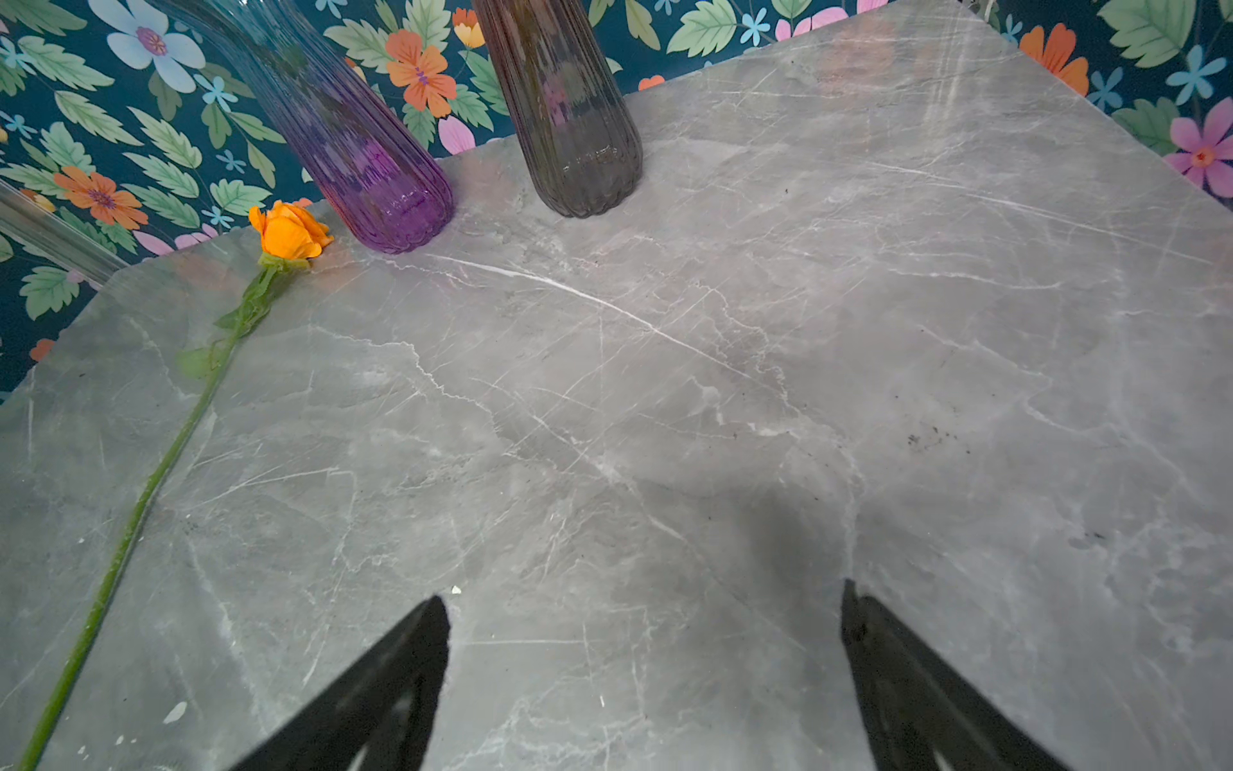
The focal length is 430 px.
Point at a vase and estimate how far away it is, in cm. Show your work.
Position in the image: (575, 130)
Endpoints: (510, 115), (613, 80)
Size in the image = sqrt((613 - 510)^2 + (115 - 80)^2) = 109 px
True size ≈ 8.4 cm
Depth = focal length * true size / size in the image = 430 * 8.4 / 109 = 33.1 cm
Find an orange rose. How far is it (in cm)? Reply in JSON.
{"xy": [293, 234], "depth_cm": 45.7}
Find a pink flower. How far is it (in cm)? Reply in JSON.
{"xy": [456, 135], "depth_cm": 55.2}
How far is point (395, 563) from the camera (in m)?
0.259
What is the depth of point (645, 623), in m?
0.207
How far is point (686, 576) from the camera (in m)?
0.213
